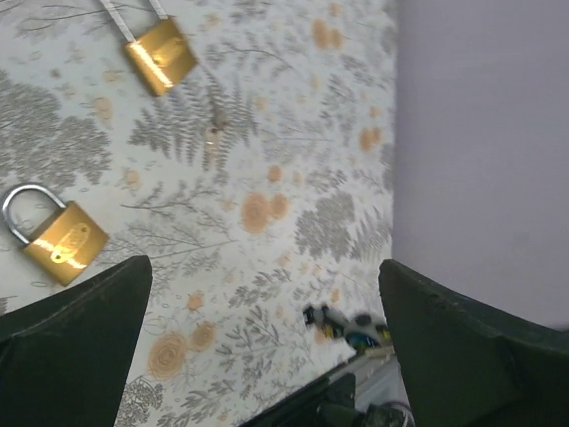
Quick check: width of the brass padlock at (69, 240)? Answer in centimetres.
4.5 centimetres

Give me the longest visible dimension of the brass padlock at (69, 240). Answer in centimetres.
7.1 centimetres

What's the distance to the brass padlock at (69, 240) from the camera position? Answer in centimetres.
26.8 centimetres

